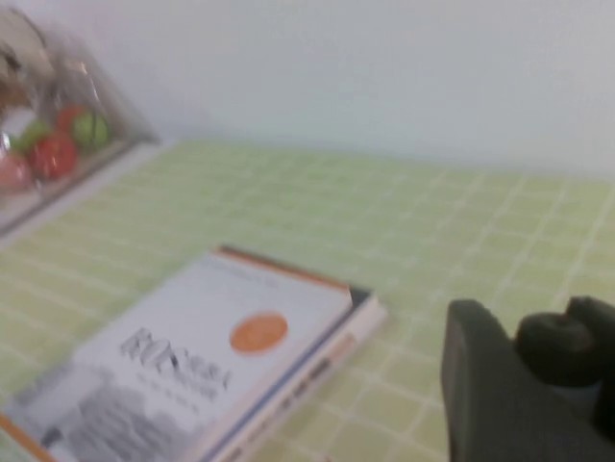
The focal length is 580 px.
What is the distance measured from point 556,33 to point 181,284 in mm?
449

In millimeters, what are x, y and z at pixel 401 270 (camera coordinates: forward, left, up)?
(584, -102, -34)

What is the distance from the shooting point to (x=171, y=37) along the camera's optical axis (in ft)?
3.141

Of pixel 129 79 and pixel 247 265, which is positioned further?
pixel 129 79

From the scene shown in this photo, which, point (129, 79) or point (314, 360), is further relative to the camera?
point (129, 79)

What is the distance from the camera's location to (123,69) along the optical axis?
1100 mm

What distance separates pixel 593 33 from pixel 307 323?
390mm

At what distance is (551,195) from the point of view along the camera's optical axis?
64.6 cm

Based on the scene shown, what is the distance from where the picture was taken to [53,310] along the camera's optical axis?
2.163 ft

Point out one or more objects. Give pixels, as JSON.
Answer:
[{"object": "pen", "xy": [552, 347]}]

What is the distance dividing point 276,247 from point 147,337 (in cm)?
20.6

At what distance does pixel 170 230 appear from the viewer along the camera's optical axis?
0.771 m

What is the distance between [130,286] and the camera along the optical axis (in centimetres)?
66.9

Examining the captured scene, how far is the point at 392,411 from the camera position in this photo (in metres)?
0.437

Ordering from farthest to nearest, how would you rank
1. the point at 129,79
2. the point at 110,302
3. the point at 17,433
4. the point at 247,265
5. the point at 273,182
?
the point at 129,79, the point at 273,182, the point at 110,302, the point at 247,265, the point at 17,433

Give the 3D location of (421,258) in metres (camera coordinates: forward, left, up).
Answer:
(0.596, -0.125, -0.022)

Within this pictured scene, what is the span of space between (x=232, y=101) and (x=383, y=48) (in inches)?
12.61

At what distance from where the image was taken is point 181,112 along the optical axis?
1059mm
